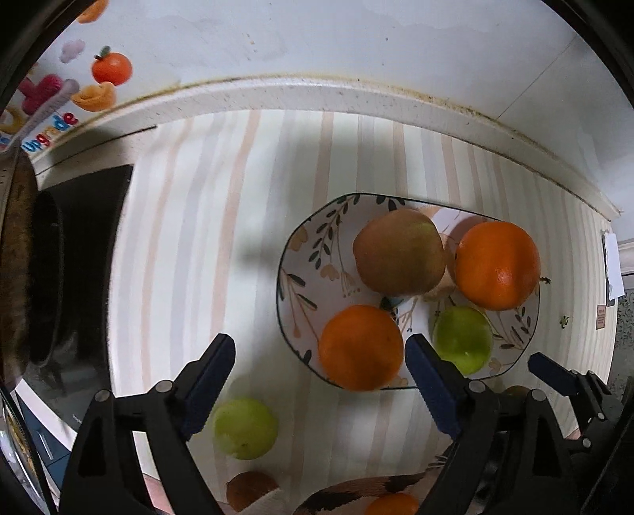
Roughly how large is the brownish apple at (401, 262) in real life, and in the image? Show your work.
Real size: about 6.2 cm
Edge pixels: (382, 214), (415, 295)
Size in the image = sqrt((415 - 382)^2 + (295 - 214)^2) = 87 px
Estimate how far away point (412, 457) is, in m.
0.192
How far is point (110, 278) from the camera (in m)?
0.203
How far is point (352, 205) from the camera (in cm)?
19.6
